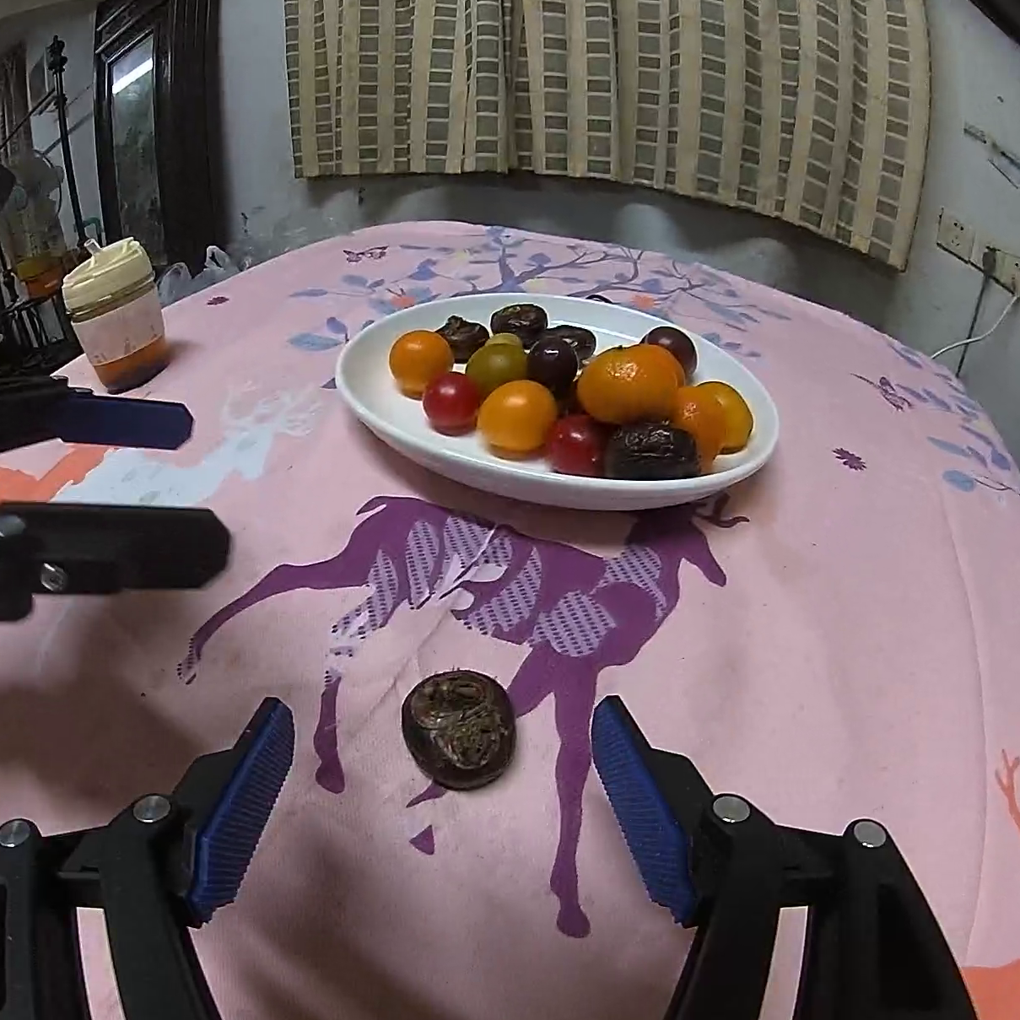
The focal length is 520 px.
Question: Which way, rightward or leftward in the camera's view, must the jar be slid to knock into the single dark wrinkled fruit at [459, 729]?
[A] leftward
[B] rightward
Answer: [B] rightward

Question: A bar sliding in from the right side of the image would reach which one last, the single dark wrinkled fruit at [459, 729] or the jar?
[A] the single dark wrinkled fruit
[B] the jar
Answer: [B] the jar

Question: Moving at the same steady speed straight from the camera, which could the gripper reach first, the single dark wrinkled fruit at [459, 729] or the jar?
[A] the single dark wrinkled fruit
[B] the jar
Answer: [A] the single dark wrinkled fruit

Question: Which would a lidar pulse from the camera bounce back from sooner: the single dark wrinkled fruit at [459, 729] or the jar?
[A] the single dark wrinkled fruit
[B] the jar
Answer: [A] the single dark wrinkled fruit

